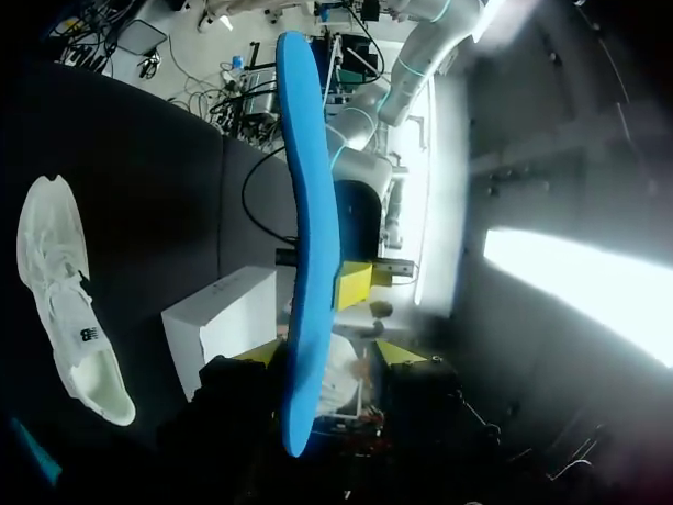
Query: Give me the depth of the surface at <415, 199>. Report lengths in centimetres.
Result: approximately 460.9 centimetres
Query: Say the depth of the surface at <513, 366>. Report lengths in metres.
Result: approximately 2.114 metres
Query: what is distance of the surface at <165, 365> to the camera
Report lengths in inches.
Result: approximately 12.8 inches
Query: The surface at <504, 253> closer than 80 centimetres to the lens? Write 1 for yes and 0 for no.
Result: 0
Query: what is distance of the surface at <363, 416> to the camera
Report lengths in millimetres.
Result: approximately 2661 millimetres
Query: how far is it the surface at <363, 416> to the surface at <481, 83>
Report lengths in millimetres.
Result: approximately 6129 millimetres
